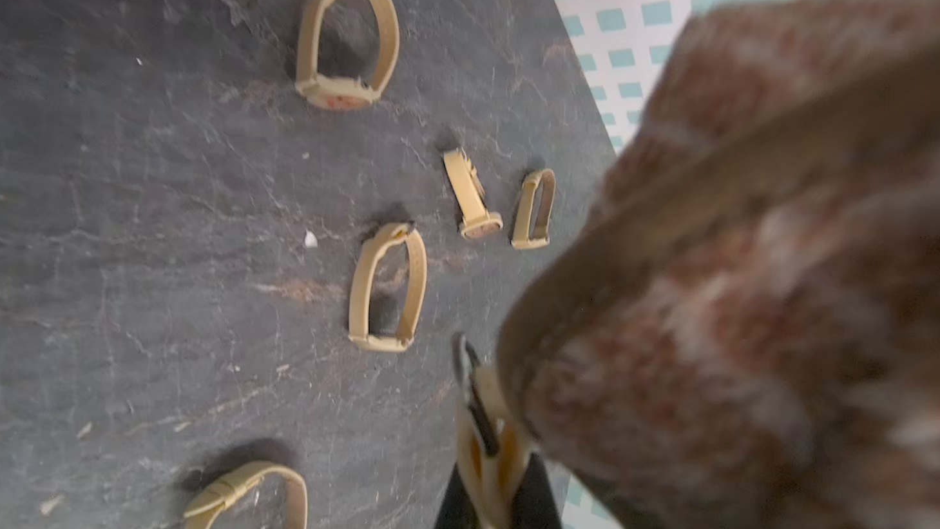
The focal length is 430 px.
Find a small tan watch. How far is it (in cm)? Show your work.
Position in the image: (395, 232)
Opposite edges: (378, 351), (399, 223)
Size in the image = √((399 - 378)² + (351 - 223)²) = 130 px
True size ≈ 9.0 cm
Depth = focal length · true size / size in the image = 430 · 9.0 / 130 = 29.8 cm
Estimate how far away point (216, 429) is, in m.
0.23
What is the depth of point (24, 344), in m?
0.16
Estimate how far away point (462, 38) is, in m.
0.37
